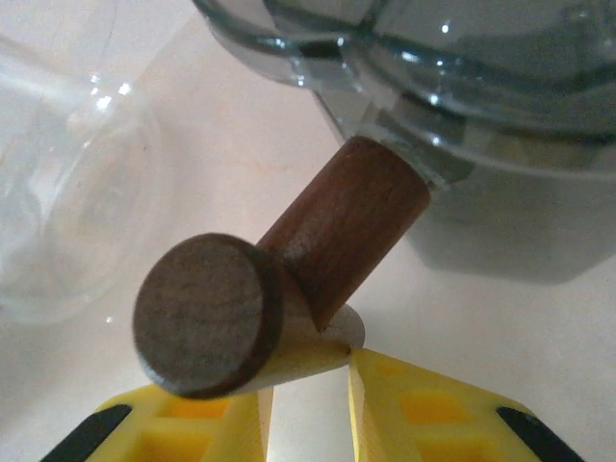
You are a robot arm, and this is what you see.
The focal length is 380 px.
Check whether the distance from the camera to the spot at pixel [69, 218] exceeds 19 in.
No.

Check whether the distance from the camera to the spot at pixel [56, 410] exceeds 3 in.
Yes.

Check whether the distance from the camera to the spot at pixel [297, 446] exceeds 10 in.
No.

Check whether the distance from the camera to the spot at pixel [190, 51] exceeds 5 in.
Yes.

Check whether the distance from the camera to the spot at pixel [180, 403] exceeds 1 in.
Yes.

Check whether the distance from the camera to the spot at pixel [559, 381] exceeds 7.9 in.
No.

